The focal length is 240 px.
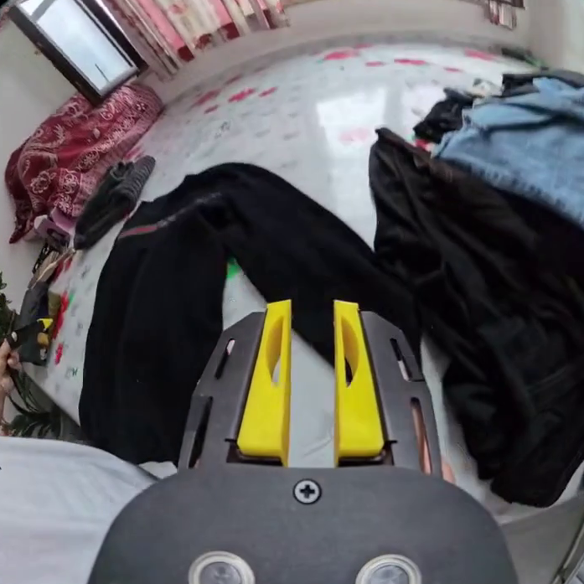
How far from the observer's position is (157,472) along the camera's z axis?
35.1 cm

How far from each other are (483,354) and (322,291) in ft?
0.896

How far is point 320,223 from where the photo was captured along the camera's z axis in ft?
1.515

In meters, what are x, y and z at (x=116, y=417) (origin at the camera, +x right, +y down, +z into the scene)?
(-0.429, 0.293, 0.422)

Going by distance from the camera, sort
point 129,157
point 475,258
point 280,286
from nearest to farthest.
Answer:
point 475,258 < point 280,286 < point 129,157

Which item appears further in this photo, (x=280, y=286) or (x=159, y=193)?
(x=159, y=193)

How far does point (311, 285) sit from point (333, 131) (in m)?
0.504

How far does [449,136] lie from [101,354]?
102.9 centimetres

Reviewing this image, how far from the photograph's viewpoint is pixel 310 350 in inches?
14.57

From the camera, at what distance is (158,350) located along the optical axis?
17.81 inches

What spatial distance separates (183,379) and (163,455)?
168mm

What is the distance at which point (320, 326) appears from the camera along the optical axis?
14.93 inches

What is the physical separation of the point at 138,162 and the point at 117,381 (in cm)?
99.6

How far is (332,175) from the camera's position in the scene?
0.521 m

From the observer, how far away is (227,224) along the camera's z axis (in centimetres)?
54.6

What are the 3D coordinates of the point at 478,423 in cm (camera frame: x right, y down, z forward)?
(24.5, 16.5, 21.8)

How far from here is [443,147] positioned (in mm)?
394

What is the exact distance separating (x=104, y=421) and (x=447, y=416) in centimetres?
74.7

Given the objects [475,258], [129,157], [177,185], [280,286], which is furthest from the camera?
[129,157]

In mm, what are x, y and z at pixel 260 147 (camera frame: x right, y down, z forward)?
(-102, -470, 688)

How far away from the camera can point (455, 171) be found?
0.347 meters

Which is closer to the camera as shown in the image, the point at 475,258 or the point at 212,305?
the point at 475,258

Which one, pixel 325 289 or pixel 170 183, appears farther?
pixel 170 183
